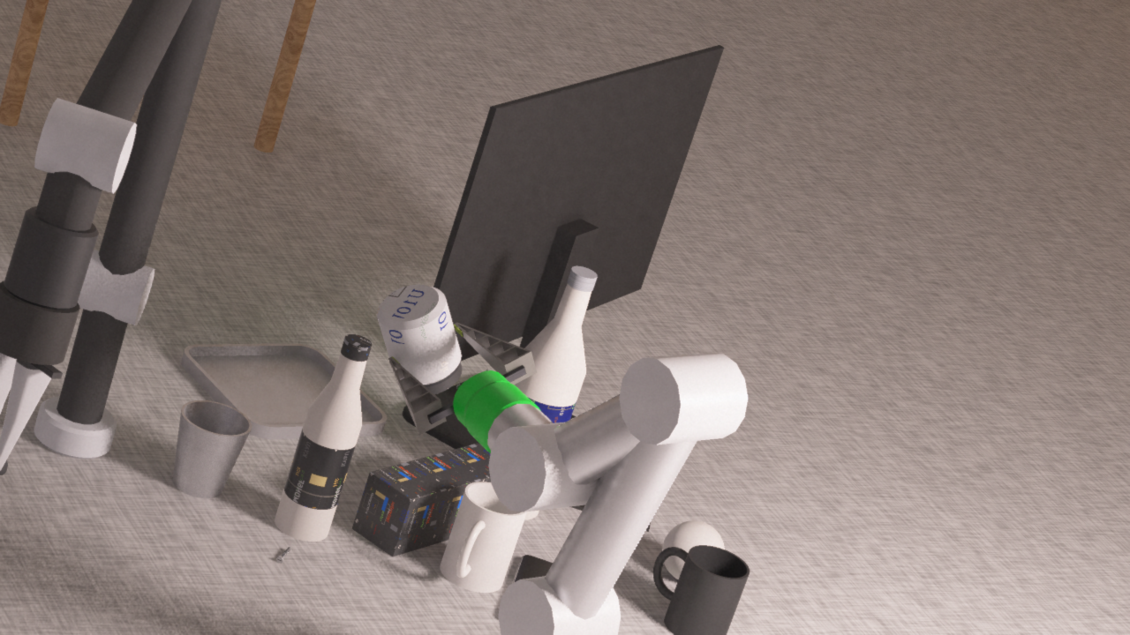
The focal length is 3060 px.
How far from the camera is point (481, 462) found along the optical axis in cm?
343.4

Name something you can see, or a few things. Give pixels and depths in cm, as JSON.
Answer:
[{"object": "bottle", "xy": [325, 448], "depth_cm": 325.7}, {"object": "mug", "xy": [481, 541], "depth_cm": 328.9}]

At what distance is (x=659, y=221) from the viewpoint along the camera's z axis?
3844mm

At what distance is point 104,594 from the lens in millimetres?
3071

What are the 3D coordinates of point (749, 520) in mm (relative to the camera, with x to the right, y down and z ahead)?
(221, 245, 3685)

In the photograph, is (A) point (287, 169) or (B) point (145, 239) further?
(A) point (287, 169)

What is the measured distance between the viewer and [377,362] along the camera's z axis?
12.384 ft

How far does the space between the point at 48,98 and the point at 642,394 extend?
1641 mm

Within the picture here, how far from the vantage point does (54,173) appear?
8.726ft

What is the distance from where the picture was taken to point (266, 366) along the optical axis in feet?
12.006

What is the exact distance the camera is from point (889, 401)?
416.2 centimetres

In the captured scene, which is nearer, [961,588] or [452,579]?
[452,579]

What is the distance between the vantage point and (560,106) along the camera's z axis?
3.437 meters

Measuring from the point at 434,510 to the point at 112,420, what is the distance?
36.5 cm

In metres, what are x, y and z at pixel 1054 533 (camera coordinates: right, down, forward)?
(0.628, 0.277, 3.929)

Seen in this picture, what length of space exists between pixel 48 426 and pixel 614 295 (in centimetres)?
82.4

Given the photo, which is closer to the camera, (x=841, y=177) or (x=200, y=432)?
(x=200, y=432)

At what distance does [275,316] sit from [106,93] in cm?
112.4
